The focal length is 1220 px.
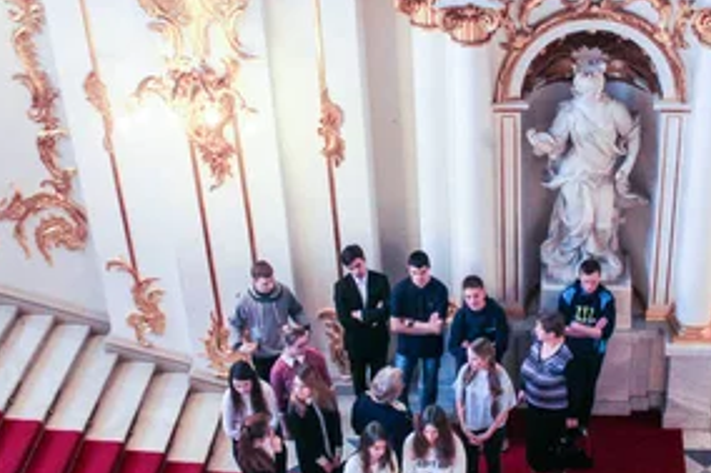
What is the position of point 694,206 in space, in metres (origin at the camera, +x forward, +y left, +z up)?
(7.21, -2.05, 0.18)

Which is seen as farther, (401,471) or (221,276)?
(221,276)

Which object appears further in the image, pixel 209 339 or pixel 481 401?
pixel 209 339

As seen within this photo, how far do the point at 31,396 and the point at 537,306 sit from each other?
3.34m

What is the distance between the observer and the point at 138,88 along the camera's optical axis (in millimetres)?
7466

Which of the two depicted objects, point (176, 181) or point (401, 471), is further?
point (176, 181)

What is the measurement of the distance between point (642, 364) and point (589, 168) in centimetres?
159

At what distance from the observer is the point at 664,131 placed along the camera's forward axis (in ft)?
23.3

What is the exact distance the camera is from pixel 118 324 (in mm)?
8532

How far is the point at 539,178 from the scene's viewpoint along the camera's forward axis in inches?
303

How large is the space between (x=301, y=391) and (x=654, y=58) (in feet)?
9.13

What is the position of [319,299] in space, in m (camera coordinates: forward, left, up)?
(8.26, 0.24, -0.42)

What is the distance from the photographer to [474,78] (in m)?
7.01

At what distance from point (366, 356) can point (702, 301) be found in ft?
7.12

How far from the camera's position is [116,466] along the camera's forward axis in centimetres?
783

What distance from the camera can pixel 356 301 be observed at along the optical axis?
7.55 metres

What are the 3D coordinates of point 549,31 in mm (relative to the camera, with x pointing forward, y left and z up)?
(6935, -1117, 1183)

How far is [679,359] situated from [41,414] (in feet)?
13.5

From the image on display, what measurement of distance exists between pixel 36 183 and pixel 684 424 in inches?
179

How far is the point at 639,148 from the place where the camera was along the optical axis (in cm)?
742

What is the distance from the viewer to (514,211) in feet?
25.1
